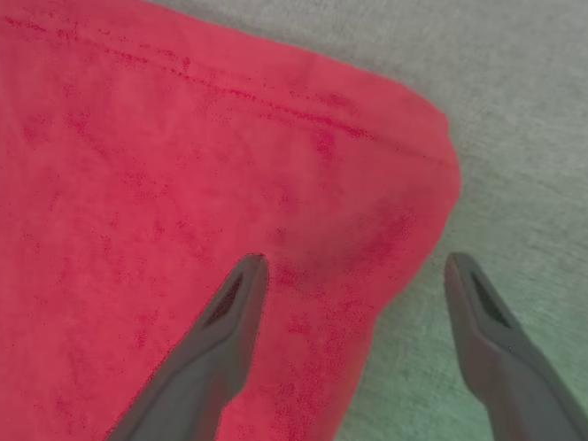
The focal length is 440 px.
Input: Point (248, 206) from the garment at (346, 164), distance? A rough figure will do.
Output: about 0.04 m
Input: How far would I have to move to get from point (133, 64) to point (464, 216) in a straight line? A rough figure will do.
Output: about 0.14 m
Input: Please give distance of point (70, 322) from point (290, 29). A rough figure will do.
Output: about 0.13 m
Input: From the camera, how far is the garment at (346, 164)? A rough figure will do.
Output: about 0.15 m
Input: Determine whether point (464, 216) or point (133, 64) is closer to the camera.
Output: point (464, 216)
